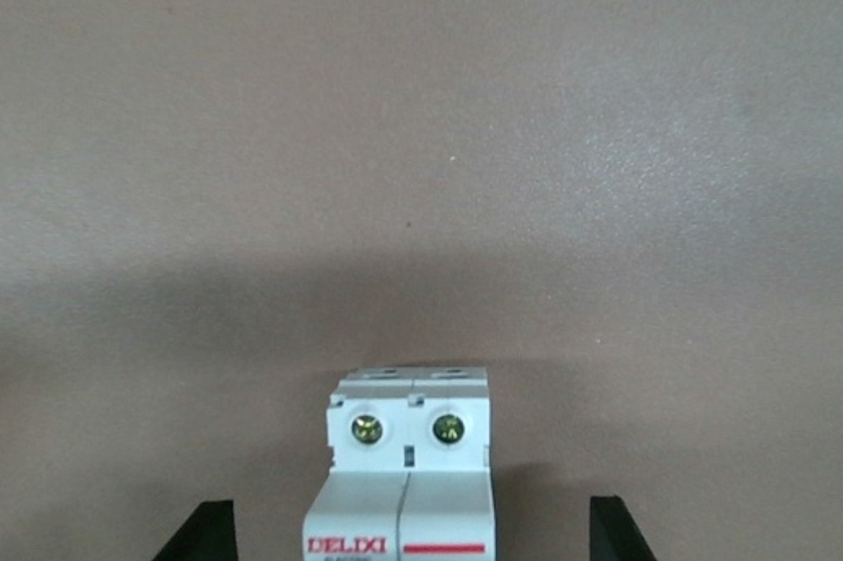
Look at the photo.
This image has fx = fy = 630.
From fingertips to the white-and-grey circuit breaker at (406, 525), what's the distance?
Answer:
That's about 0.047 m.
